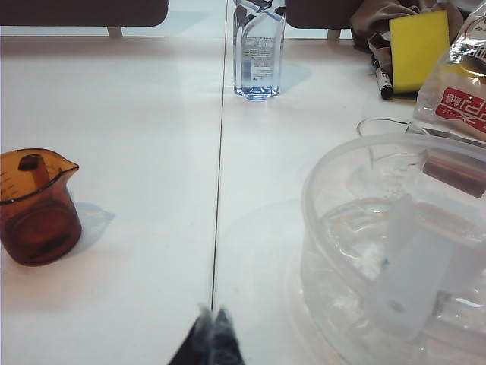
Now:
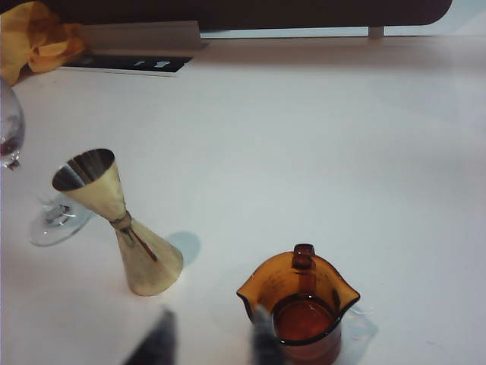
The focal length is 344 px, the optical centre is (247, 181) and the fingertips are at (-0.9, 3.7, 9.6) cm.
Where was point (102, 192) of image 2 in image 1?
out of view
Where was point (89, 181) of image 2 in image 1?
out of view
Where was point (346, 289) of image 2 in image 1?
[67, 163]
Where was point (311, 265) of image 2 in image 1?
[39, 161]
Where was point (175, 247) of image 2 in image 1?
out of view
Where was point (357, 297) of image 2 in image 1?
[76, 167]
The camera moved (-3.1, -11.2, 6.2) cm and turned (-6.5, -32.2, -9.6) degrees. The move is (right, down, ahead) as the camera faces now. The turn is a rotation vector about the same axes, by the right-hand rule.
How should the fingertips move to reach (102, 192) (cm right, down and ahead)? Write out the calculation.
In image 1: out of view, so can't triangulate
Estimated depth ≈ 23.5 cm
Right of the camera = (x − centre x) × depth / focal length = (102 − 247) × 23.5 / 344 = -9.9 cm
Down from the camera = (y − centre y) × depth / focal length = (192 − 181) × 23.5 / 344 = 0.8 cm
Offset = (right, down, depth) − fingertips = (-9.9, 0.8, 23.5) − (-0.9, 3.7, 9.6) = (-9.0, -2.9, 13.9) cm
If I closed now, would that point be between the fingertips? no
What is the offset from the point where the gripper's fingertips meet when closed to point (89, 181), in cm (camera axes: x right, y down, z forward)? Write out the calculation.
In image 1: out of view, so can't triangulate
Estimated depth ≈ 24.4 cm
Right of the camera = (x − centre x) × depth / focal length = (89 − 247) × 24.4 / 344 = -11.2 cm
Down from the camera = (y − centre y) × depth / focal length = (181 − 181) × 24.4 / 344 = 0.0 cm
Offset = (right, down, depth) − fingertips = (-11.2, 0.0, 24.4) − (-0.9, 3.7, 9.6) = (-10.3, -3.7, 14.8) cm
If I closed now, would that point be between the fingertips? no
